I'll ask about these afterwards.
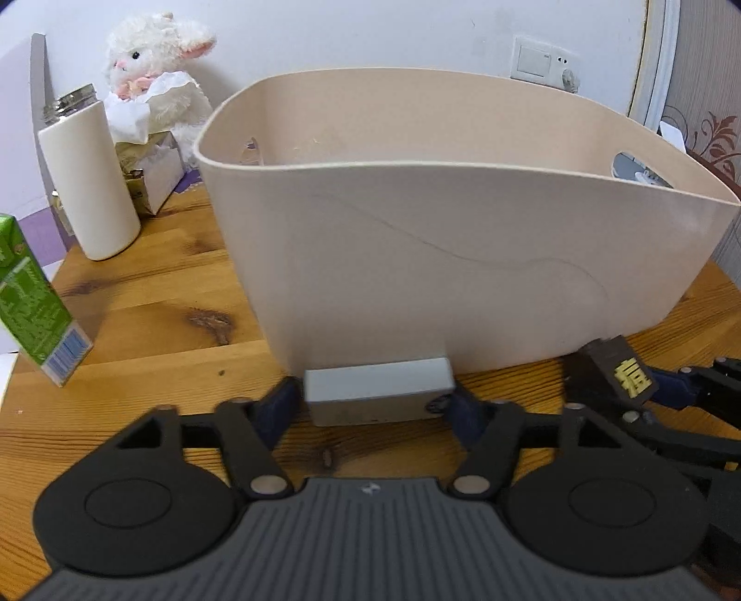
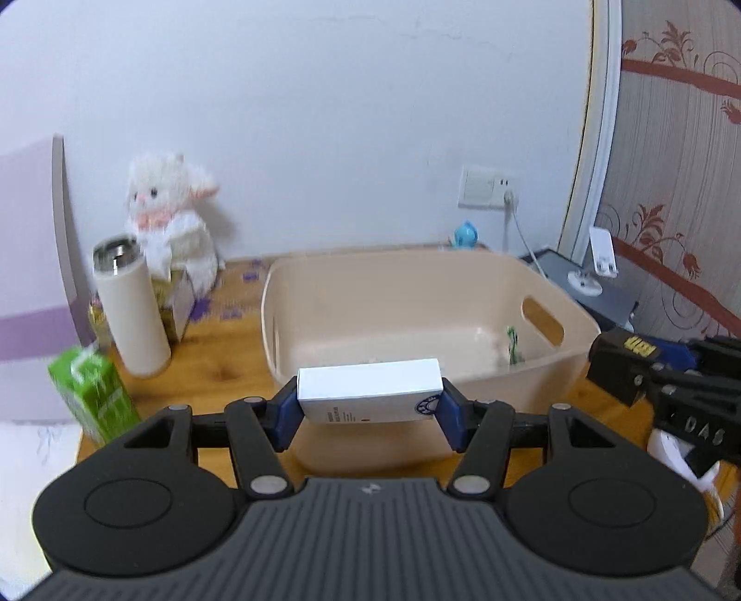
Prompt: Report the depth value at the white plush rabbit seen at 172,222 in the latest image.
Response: 17.0 inches

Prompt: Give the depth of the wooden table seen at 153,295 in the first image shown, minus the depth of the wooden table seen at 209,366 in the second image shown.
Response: -6.3 inches

